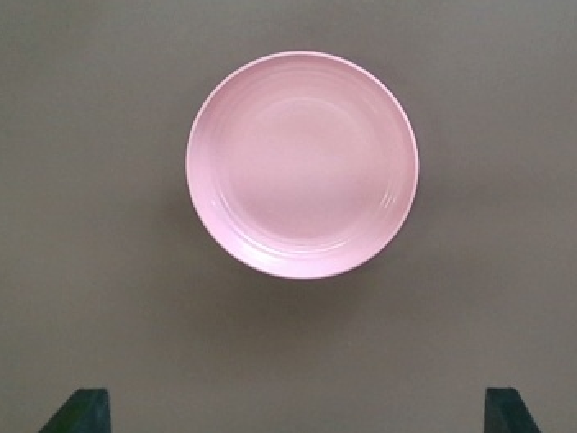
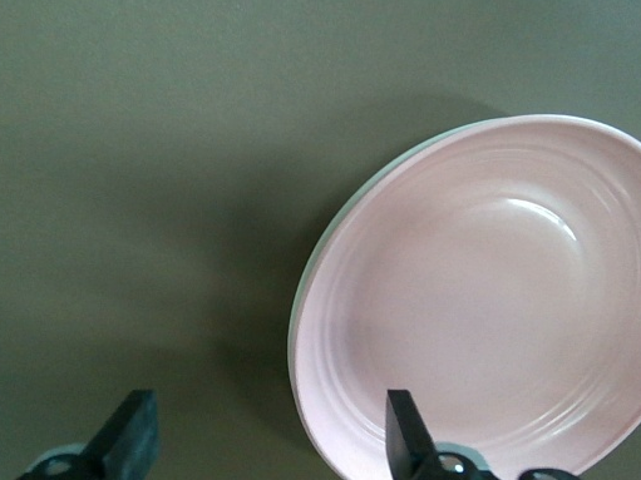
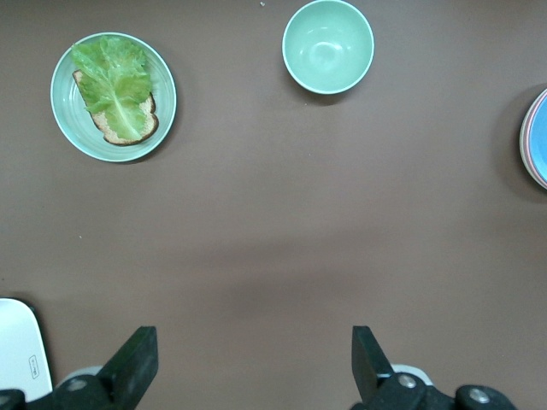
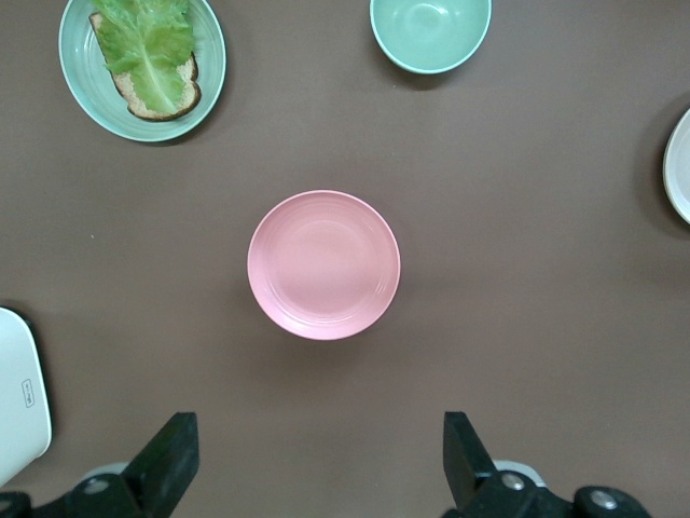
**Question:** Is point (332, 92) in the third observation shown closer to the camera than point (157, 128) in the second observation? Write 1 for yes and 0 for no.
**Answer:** 0

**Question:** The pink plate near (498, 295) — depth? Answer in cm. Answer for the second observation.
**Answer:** 23.8

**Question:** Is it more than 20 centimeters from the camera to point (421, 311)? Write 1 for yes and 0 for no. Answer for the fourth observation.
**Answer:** 1

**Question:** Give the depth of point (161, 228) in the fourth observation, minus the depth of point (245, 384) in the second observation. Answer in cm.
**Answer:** 32.2

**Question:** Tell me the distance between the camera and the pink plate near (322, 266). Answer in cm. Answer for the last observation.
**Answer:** 56.1

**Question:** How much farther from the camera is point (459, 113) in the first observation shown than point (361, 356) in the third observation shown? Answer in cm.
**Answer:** 41.0

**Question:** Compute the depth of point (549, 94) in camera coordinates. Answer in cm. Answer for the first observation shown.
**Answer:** 52.8

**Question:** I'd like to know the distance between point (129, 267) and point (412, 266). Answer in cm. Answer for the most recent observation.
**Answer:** 38.4

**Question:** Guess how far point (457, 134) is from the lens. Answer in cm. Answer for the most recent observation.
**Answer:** 53.2

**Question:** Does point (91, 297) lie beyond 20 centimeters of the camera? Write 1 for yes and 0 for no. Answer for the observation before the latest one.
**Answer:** 1

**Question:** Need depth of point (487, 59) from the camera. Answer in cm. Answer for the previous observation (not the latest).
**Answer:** 53.1

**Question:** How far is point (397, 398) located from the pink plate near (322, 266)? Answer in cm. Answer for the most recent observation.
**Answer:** 22.0

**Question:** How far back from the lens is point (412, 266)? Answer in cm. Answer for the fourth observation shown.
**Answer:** 56.5

